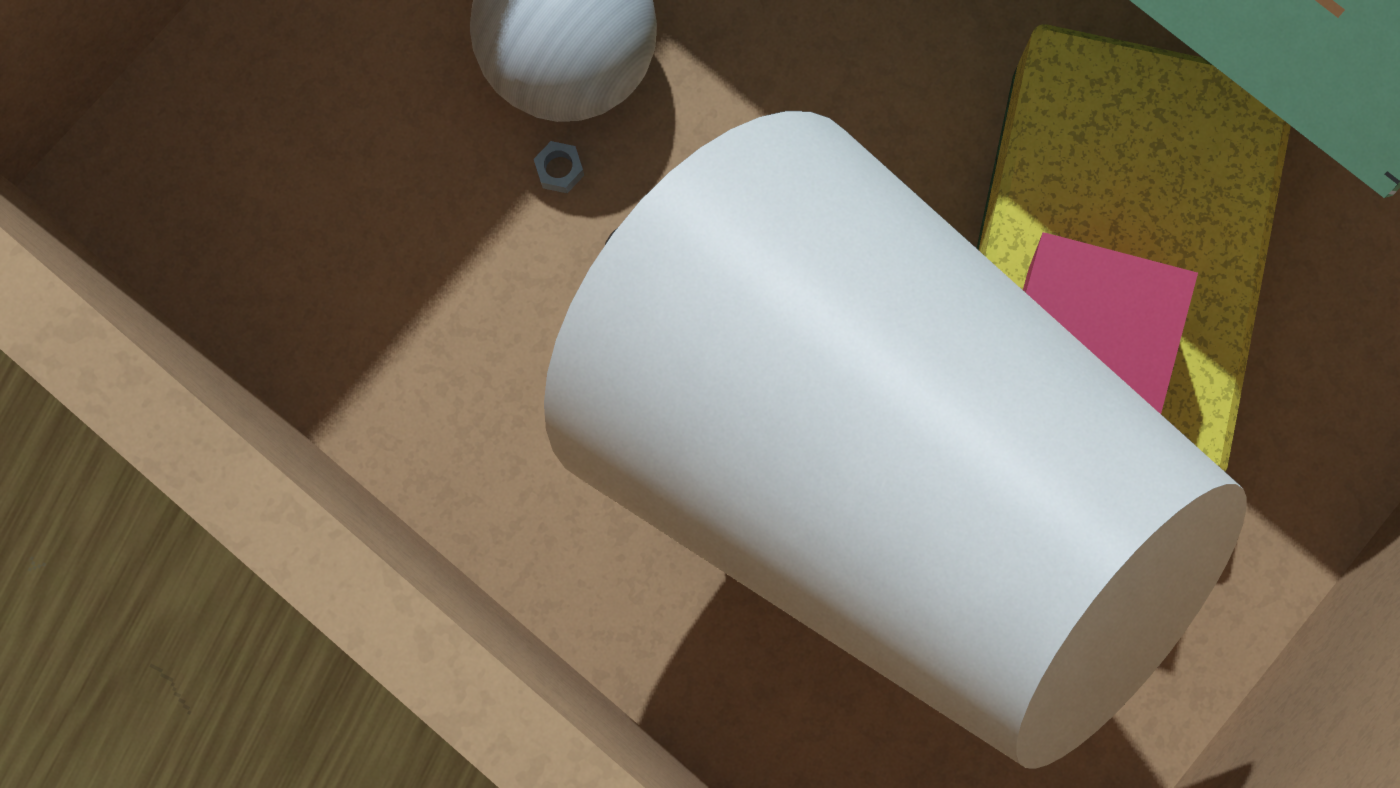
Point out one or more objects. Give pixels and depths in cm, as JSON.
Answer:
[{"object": "nut", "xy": [551, 154], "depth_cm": 42.1}]

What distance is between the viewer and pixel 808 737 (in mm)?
403

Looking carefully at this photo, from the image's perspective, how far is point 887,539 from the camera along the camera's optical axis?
295 millimetres

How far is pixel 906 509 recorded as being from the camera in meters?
0.293

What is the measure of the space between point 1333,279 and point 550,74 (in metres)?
0.176

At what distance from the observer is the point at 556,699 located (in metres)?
0.261

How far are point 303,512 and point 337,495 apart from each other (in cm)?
5.4

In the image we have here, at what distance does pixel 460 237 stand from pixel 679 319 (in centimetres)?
12.3

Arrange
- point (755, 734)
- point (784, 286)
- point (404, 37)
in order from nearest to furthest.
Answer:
point (784, 286) → point (755, 734) → point (404, 37)

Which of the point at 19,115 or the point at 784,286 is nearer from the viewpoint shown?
the point at 784,286

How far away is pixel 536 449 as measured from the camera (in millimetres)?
413

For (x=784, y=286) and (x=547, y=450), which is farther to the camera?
(x=547, y=450)

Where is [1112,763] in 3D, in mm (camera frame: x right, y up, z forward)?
(87, -78, 401)

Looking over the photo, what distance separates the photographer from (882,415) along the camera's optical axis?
0.296m

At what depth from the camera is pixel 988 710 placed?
0.294 meters

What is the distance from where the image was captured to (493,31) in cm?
39.4

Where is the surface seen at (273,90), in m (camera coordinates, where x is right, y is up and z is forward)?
(-0.096, 0.068, 0.427)

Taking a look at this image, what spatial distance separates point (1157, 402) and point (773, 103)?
0.395 feet
